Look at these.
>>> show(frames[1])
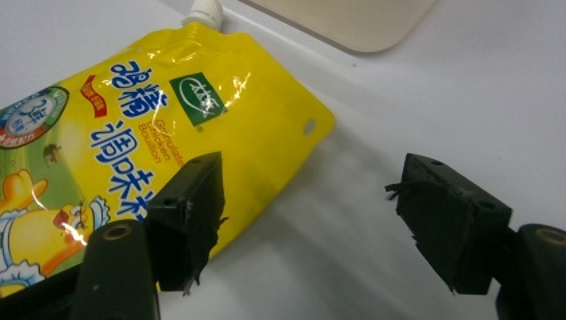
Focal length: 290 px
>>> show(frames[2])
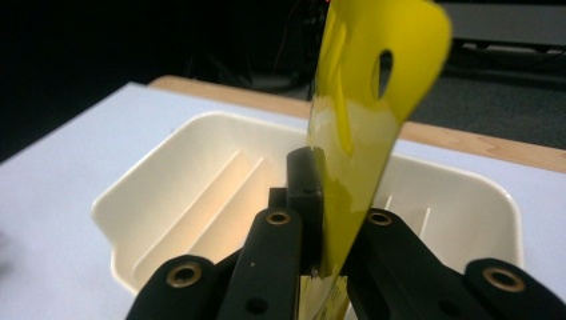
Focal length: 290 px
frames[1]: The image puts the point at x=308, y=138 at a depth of 146 millimeters.
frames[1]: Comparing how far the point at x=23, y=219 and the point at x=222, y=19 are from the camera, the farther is the point at x=222, y=19.
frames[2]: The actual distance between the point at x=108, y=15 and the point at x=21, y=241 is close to 869 millimeters.
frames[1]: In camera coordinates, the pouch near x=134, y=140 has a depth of 145 millimeters.
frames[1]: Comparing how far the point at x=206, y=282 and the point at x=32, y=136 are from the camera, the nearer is the point at x=206, y=282.
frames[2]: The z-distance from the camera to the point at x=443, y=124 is 1325 millimeters.
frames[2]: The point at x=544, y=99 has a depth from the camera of 1384 millimeters.
